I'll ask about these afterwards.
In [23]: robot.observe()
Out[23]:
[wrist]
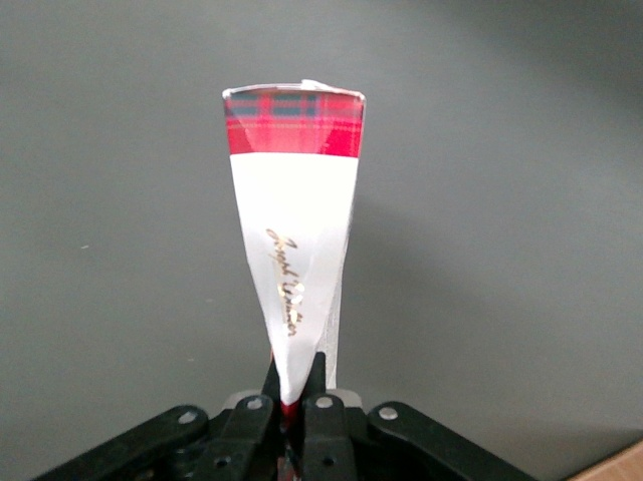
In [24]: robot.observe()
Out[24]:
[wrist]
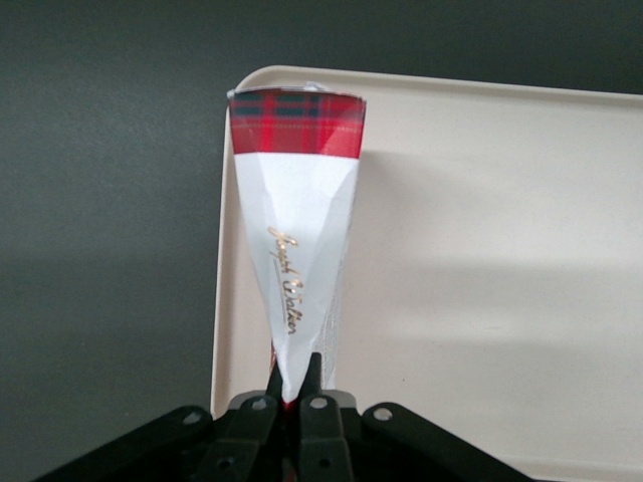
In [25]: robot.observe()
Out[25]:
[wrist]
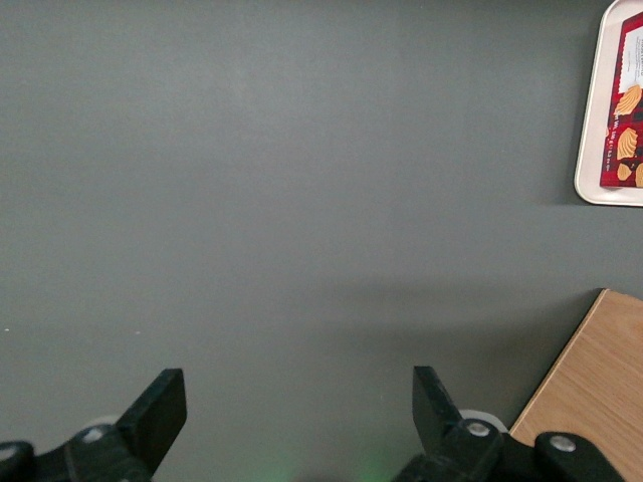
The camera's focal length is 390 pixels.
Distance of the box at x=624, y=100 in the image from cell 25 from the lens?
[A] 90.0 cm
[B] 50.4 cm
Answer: [B] 50.4 cm
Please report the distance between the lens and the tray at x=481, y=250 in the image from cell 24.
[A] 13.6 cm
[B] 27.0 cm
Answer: [B] 27.0 cm
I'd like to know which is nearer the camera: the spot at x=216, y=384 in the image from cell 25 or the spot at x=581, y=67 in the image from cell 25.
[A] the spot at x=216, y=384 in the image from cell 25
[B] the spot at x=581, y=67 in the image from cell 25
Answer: [B] the spot at x=581, y=67 in the image from cell 25
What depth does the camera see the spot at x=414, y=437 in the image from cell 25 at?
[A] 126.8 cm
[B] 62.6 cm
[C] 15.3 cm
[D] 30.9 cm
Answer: [B] 62.6 cm
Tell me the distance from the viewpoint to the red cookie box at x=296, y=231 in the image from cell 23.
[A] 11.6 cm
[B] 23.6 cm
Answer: [A] 11.6 cm
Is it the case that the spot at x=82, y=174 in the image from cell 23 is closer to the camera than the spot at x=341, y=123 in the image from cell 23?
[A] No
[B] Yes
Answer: [A] No
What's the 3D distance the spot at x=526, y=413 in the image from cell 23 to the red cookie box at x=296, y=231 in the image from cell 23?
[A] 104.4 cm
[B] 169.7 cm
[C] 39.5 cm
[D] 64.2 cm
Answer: [D] 64.2 cm
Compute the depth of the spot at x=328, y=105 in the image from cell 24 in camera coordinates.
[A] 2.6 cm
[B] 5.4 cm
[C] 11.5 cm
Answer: [C] 11.5 cm
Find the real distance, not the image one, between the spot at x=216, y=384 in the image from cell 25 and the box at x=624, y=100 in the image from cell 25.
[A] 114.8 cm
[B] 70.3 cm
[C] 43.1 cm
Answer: [B] 70.3 cm
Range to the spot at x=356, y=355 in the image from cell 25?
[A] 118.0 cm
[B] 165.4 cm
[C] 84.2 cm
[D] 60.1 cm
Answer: [D] 60.1 cm
